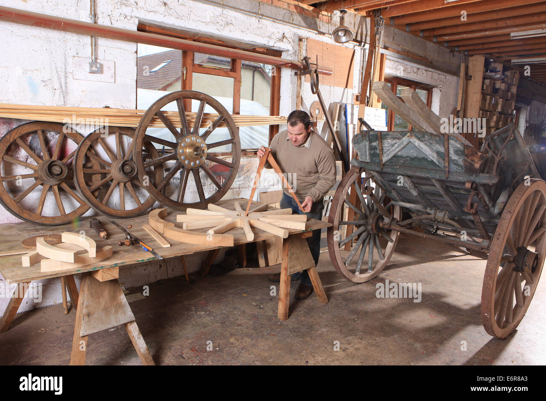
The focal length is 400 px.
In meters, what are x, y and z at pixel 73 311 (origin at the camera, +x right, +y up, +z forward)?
(-1.58, -0.88, 3.16)

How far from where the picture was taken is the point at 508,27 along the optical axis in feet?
18.6

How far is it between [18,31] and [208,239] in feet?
6.76

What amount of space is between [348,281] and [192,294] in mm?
1587

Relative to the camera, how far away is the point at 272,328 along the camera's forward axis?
303 centimetres

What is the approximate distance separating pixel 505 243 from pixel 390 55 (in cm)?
401

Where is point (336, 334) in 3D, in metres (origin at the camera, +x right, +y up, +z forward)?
(0.47, -1.01, 2.98)

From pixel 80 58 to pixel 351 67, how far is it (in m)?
3.47

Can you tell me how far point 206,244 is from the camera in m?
2.49

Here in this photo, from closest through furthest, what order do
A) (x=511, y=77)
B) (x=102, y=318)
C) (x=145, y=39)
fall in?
1. (x=102, y=318)
2. (x=145, y=39)
3. (x=511, y=77)

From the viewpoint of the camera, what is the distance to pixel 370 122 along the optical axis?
565cm

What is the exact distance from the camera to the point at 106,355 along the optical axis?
8.47 ft

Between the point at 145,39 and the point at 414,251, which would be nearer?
the point at 145,39

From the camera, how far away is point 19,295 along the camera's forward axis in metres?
2.80

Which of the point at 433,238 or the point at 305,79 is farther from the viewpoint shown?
the point at 305,79

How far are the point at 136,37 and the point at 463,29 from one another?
4917 mm

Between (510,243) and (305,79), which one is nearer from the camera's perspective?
(510,243)

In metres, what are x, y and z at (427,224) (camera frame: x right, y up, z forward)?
(1.49, -0.23, 3.82)

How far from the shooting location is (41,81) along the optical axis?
299cm

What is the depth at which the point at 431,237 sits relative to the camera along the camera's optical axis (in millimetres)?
3425

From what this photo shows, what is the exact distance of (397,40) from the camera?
5941 millimetres

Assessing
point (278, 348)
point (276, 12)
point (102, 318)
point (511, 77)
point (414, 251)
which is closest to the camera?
point (102, 318)

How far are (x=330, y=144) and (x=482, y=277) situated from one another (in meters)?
2.32
